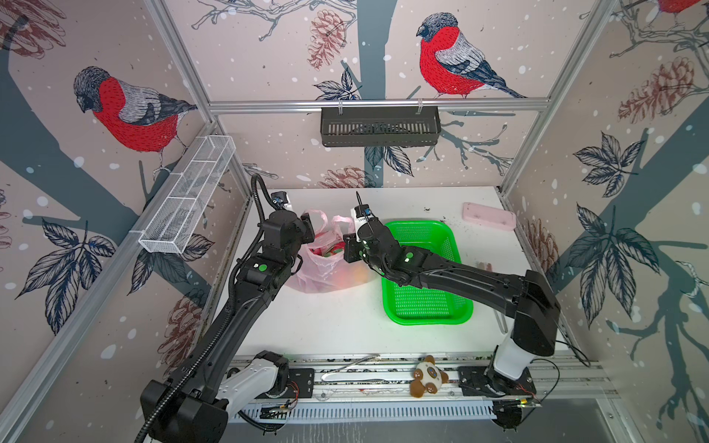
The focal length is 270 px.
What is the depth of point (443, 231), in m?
0.987
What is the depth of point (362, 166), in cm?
120.8
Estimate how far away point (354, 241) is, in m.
0.687
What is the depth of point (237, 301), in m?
0.472
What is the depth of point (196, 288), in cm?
87.7
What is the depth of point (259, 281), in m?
0.501
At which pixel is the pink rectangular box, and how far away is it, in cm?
(495, 217), 110.8 cm
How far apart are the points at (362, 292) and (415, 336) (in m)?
0.219
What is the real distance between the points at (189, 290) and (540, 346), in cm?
96.7
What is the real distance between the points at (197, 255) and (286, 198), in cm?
50.1
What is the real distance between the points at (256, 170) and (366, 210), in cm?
74.9
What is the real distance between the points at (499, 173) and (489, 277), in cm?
90.0
